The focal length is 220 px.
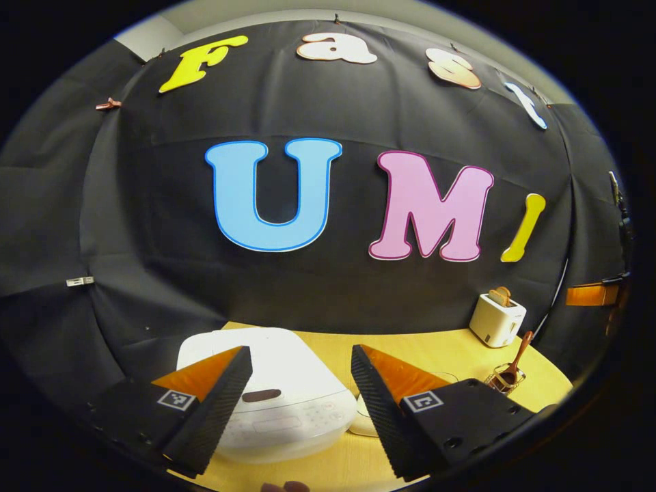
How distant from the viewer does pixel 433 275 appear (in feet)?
1.902

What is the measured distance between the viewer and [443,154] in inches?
17.76

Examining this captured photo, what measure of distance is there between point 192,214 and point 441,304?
31.84 inches

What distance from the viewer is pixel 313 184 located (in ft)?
1.598

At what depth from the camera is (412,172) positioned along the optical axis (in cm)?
46.4

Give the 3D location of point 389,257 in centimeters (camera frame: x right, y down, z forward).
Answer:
(16.0, 3.4, 55.6)

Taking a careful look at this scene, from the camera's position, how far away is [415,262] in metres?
0.564

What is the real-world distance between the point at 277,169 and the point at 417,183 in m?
0.332

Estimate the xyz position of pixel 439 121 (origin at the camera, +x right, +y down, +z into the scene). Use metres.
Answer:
(0.300, -0.363, 0.428)

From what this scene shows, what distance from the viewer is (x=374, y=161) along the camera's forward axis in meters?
0.469

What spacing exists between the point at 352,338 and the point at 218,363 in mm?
635

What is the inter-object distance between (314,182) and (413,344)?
643 millimetres

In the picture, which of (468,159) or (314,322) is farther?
(314,322)

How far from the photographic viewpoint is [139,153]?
0.413 m

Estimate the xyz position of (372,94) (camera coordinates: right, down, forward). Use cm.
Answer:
(12.5, -43.1, 42.0)

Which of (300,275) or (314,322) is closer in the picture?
(300,275)

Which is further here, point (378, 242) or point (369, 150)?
point (378, 242)

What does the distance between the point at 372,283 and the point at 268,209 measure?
0.352 m

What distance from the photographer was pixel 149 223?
19.37 inches

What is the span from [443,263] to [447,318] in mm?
269

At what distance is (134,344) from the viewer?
460 millimetres
